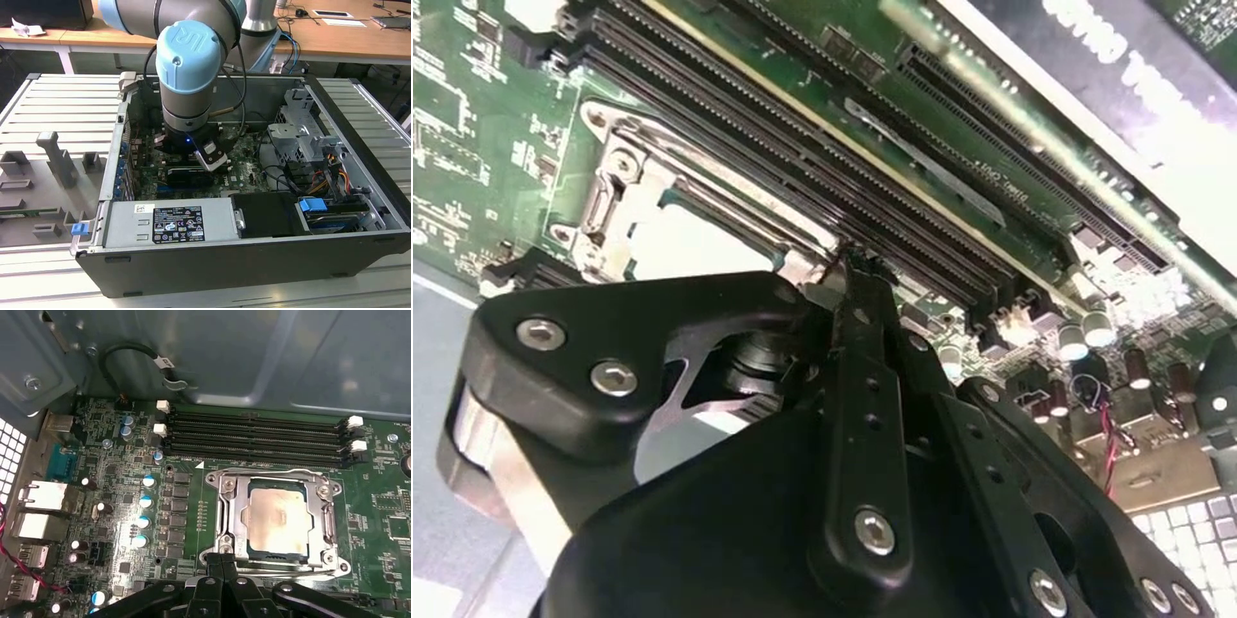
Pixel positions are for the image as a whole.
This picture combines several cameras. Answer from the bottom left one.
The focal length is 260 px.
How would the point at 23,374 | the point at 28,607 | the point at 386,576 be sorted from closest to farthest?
the point at 23,374
the point at 28,607
the point at 386,576

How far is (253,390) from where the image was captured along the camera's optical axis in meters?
0.196

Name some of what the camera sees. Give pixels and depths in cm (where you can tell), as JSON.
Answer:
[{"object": "cpu cover", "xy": [228, 510], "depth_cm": 17.8}, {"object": "thin wire lever", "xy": [269, 471]}, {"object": "grey case wall", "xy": [257, 355], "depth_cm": 16.1}]

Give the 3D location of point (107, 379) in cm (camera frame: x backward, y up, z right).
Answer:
(-17.4, 6.0, -6.6)

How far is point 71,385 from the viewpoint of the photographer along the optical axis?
0.508 feet

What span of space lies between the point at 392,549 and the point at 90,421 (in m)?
0.244

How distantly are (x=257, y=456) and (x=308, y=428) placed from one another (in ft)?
0.161

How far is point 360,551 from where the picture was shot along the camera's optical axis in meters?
0.177

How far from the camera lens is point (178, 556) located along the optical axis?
17.0 cm

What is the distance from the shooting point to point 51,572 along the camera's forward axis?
16.3 centimetres

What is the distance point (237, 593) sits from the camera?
0.102 metres

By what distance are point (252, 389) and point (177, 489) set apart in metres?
0.095

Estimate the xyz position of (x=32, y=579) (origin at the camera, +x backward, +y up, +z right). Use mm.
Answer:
(-150, -67, -102)

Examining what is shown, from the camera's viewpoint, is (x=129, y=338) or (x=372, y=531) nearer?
(x=129, y=338)

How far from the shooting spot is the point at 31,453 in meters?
0.159

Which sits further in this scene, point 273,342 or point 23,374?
point 273,342

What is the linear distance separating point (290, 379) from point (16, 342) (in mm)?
158

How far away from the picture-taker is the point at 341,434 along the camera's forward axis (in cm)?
19.7
